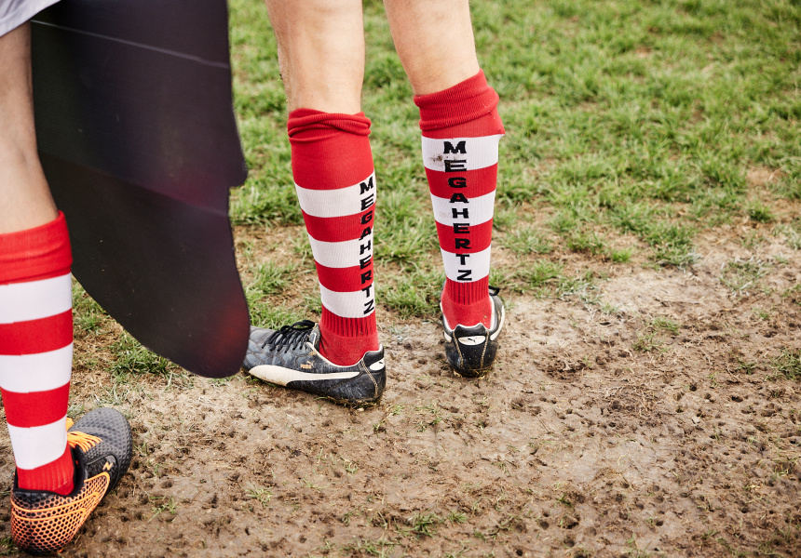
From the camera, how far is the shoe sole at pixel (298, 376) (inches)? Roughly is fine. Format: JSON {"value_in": 52}
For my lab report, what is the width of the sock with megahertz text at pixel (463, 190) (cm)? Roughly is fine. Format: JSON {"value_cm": 9}
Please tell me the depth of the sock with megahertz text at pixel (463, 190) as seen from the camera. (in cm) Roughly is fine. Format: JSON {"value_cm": 126}
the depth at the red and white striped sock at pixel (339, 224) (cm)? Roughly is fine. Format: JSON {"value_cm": 117}
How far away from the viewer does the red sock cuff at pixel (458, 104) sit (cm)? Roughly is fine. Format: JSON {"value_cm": 121}
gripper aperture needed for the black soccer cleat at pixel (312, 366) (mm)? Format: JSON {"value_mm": 99}
